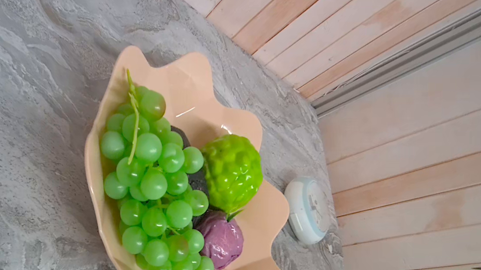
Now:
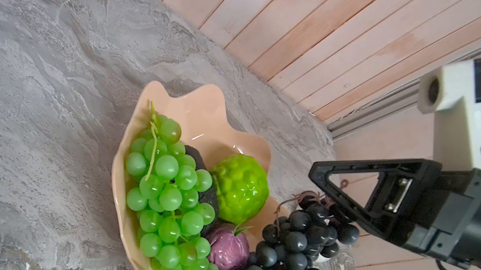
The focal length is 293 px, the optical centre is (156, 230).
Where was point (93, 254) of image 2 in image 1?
[69, 252]
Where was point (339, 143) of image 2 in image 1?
[323, 120]
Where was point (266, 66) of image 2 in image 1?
[250, 38]
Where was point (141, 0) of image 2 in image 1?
out of view
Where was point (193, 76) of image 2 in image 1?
[174, 46]
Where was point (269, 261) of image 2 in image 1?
moved
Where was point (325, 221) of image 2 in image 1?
moved
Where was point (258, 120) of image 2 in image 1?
[244, 97]
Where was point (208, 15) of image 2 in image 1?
out of view
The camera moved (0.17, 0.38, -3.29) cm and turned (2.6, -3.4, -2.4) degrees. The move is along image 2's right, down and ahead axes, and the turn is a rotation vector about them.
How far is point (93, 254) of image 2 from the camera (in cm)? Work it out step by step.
Same point in image 1: (69, 252)
Lens distortion: small
Without the rotation = (69, 252) rotated by (-2.6, 3.4, 2.4) degrees = (86, 262)
Shift in y = 262 - 254 = 8 px, too small to triangulate
Depth ≈ 26.3 cm
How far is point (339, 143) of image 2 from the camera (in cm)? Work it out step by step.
Same point in image 1: (323, 120)
Lens distortion: small, but non-square pixels can throw off triangulation
Depth ≈ 73.0 cm
